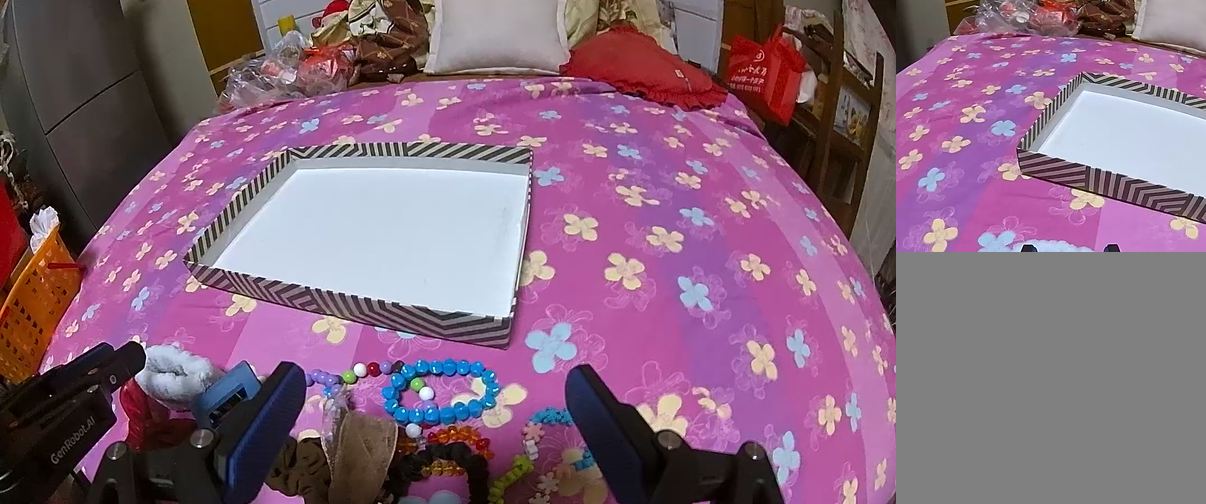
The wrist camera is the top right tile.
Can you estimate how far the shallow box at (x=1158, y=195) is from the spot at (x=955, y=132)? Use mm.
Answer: Straight line: 295 mm.
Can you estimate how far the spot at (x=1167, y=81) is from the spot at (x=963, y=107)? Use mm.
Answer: Straight line: 391 mm.
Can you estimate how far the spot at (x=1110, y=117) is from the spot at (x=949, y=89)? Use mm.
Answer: Straight line: 339 mm.
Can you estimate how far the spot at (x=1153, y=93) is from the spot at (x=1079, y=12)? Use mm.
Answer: Straight line: 682 mm.
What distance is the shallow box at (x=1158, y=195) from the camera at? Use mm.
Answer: Roughly 217 mm.
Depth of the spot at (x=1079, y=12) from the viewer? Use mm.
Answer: It's about 940 mm away.
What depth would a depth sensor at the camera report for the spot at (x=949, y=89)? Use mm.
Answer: Approximately 507 mm.
